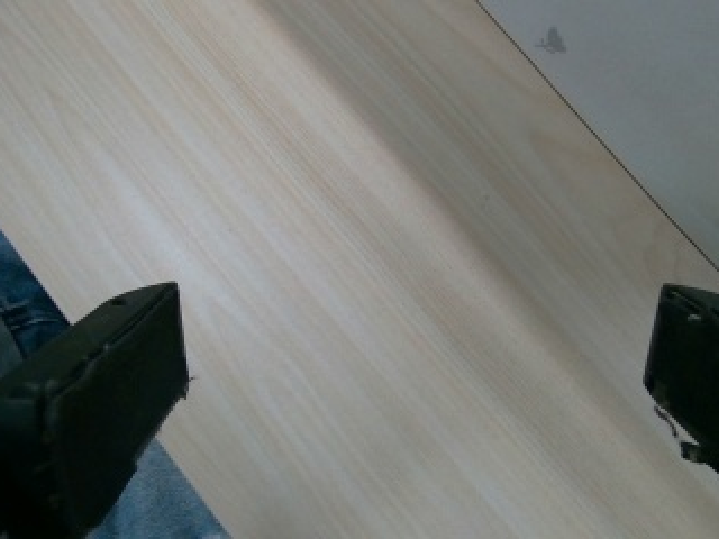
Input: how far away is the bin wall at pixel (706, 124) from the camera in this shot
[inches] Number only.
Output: 6.4
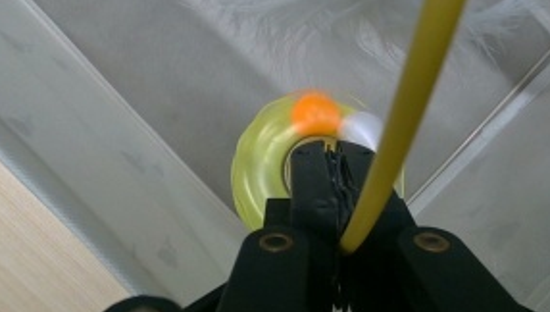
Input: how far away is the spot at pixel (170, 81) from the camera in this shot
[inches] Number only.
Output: 12.5
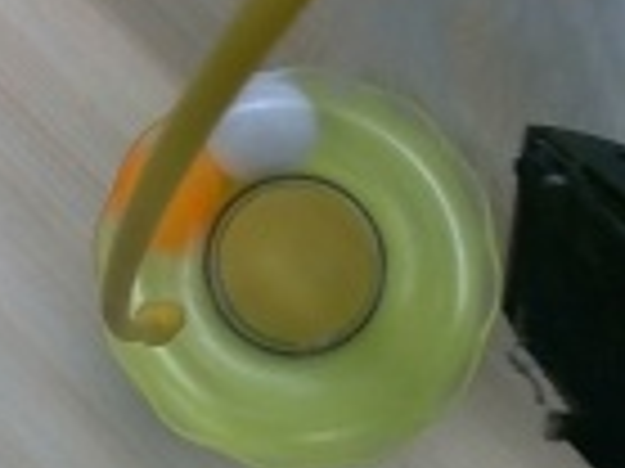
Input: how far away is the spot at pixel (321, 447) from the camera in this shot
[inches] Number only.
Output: 8.5
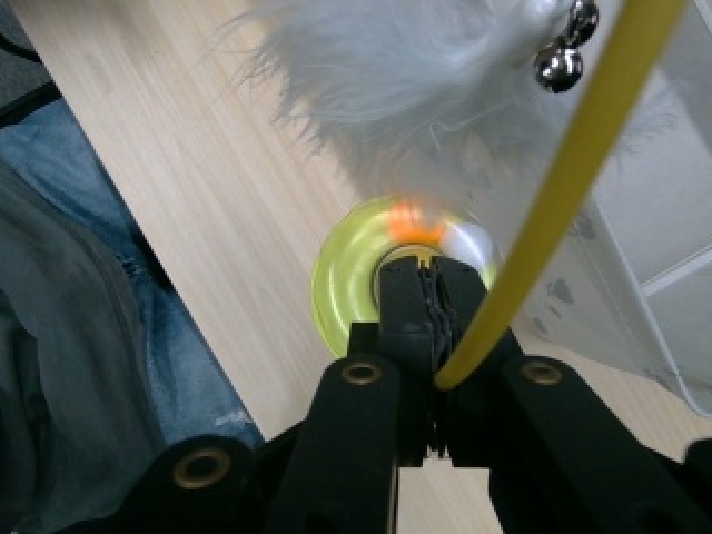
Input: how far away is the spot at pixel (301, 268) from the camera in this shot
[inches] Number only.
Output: 17.0
